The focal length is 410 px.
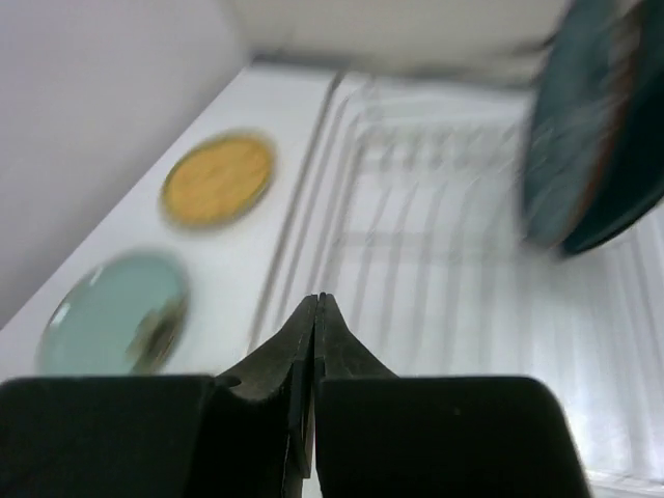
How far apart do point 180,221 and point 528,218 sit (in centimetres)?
43.3

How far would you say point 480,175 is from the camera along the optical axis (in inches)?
17.95

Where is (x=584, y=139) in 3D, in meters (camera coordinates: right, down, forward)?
(0.156, -0.070, 0.253)

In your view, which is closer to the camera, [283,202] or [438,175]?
[438,175]

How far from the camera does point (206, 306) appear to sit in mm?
467

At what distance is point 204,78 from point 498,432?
0.791 metres

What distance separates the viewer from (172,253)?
1.738 feet

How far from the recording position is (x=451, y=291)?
15.46 inches

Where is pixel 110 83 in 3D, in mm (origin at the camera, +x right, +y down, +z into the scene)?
(-330, -249, 599)

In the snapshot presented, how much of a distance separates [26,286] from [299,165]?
455mm

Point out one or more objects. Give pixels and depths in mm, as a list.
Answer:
- pale green round plate (112,316): 500 mm

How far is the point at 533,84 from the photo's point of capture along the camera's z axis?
1.664ft

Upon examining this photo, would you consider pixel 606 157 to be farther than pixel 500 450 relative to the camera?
Yes

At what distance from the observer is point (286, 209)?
1.683ft

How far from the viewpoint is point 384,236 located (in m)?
0.448

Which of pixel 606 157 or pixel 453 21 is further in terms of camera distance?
pixel 453 21

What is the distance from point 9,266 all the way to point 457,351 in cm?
62.2

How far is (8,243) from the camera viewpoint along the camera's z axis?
1.880ft
